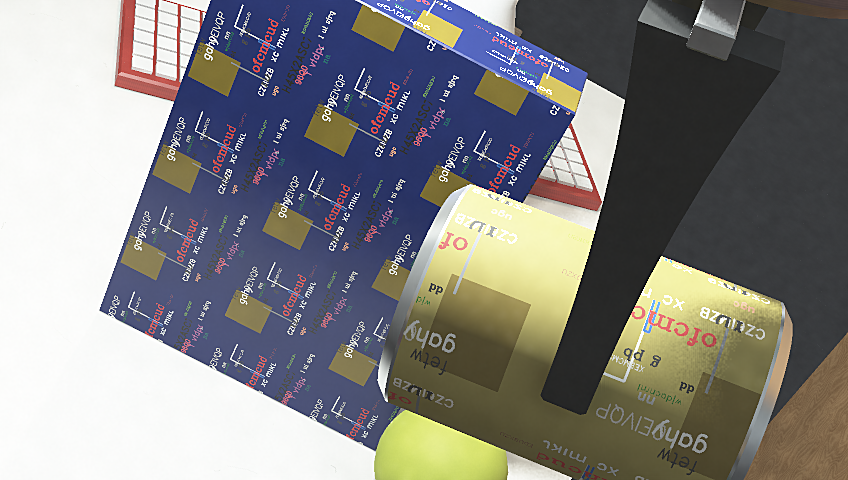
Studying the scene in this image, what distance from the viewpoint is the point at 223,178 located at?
70.5cm

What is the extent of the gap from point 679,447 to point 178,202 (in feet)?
1.427

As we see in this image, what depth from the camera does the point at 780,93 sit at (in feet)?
11.712

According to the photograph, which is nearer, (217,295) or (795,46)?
(217,295)

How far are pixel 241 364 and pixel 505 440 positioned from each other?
425mm

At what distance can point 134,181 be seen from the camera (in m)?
0.888

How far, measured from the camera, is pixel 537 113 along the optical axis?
0.637 metres

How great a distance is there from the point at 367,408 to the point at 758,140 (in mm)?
2682

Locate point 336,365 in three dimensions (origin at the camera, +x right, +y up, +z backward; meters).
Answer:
(-0.053, -0.076, -0.757)

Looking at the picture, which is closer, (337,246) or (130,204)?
(337,246)

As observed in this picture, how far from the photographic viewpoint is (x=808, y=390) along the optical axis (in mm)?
1415

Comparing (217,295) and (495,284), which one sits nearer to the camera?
(495,284)

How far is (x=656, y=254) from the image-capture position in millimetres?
315

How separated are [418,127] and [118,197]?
11.76 inches

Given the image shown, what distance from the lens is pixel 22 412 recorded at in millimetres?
698

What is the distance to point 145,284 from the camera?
0.759 m

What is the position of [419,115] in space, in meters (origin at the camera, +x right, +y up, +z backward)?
(-0.002, 0.065, -0.654)
